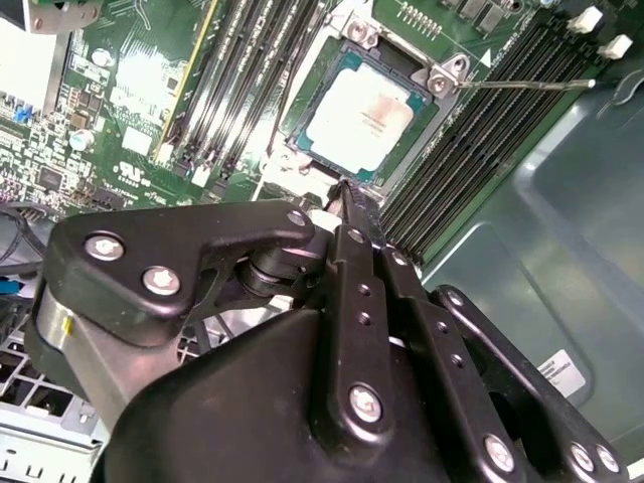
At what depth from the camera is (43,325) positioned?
0.077m

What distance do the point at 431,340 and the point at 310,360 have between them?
0.029 metres

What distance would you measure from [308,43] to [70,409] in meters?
0.238

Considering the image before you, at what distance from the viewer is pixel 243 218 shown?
0.341ft

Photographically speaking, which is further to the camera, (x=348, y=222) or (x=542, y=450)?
(x=348, y=222)

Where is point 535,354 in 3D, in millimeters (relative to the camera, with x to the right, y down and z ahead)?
(90, 49, 165)

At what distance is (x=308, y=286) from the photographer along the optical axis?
120 mm

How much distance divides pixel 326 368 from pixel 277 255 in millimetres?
46

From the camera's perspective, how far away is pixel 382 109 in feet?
0.644

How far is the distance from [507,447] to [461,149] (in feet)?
0.573

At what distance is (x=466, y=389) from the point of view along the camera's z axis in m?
0.079

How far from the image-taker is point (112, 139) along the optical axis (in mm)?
211

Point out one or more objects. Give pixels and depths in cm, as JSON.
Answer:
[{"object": "cpu", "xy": [367, 115], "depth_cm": 19.8}]

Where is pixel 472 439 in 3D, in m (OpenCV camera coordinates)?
(0.026, 0.034, 0.067)

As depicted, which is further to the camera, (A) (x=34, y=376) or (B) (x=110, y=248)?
(A) (x=34, y=376)

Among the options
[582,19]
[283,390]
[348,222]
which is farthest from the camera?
[582,19]

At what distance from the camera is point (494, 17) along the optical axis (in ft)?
0.578

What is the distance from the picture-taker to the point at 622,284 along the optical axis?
5.79 inches
